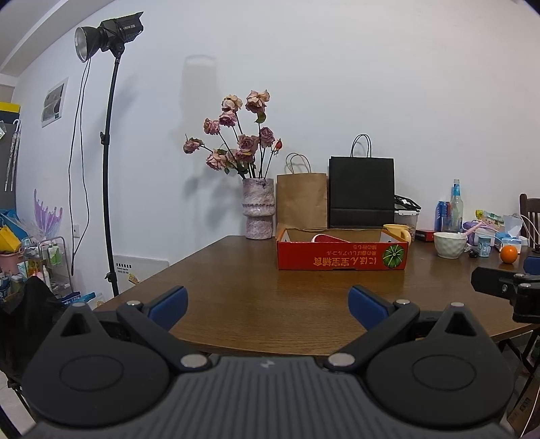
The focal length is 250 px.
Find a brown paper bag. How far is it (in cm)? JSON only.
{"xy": [300, 194], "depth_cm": 98.5}
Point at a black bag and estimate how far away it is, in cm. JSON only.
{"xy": [360, 183], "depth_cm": 88.9}
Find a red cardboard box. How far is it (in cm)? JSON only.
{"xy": [370, 249], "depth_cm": 56.0}
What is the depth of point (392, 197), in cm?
86.5
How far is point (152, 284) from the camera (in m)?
0.494
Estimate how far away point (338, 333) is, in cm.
31.5
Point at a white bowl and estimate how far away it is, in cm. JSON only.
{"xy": [451, 246], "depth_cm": 60.2}
